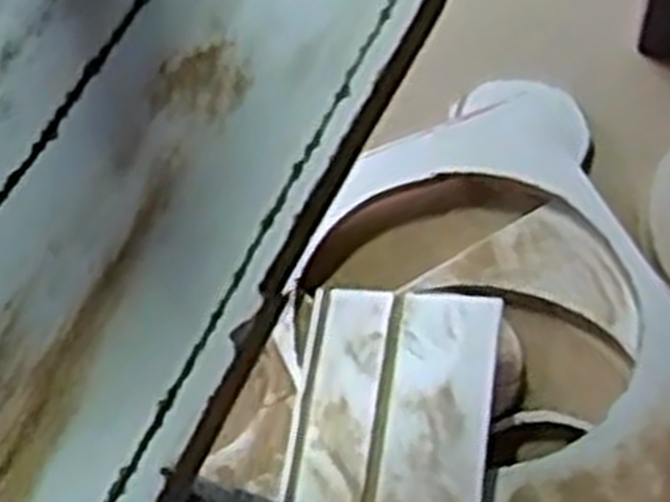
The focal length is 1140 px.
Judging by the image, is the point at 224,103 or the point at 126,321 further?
the point at 224,103

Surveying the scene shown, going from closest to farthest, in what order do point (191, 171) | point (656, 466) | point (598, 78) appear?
point (191, 171) < point (656, 466) < point (598, 78)

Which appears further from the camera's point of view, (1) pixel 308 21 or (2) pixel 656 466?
(2) pixel 656 466

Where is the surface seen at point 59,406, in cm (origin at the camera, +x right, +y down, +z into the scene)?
(-6.9, 3.9, 28.4)

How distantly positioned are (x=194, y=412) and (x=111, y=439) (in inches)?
0.84

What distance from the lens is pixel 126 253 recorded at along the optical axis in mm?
312

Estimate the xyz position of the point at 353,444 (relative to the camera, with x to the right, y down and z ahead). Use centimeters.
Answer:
(1.8, 18.2, 106.3)

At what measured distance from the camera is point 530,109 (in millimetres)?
1285

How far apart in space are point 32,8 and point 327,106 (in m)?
0.10

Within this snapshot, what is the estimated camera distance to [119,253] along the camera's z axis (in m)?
0.31

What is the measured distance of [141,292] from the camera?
0.995 feet

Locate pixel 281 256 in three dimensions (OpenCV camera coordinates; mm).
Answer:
(-15, 2, 308)

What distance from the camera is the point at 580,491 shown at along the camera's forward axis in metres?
1.05

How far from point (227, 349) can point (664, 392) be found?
0.90 meters

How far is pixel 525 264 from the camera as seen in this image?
122.1 centimetres

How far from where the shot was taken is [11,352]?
0.29 metres

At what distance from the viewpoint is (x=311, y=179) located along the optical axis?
0.32 meters

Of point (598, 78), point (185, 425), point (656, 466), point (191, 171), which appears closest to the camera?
point (185, 425)

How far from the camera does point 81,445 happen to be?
0.28 metres

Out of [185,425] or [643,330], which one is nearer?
[185,425]

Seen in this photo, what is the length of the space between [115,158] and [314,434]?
775 mm

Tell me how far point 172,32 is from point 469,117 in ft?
3.20

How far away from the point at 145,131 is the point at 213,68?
2.9 centimetres
